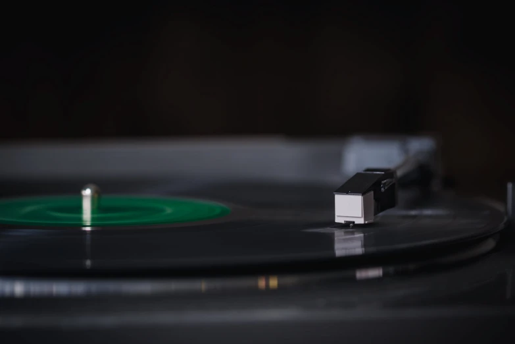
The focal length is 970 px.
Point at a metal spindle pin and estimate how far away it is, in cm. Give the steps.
Location: (89, 202)
Endpoints: (86, 225), (92, 184)
Apparent size = √((92 - 86)² + (225 - 184)²) = 41 px
Actual size ≈ 1.5 cm
Depth = focal length · actual size / apparent size = 970 · 1.5 / 41 = 35.5 cm
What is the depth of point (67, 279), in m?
0.25
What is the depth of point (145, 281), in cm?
24.7
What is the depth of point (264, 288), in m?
0.25
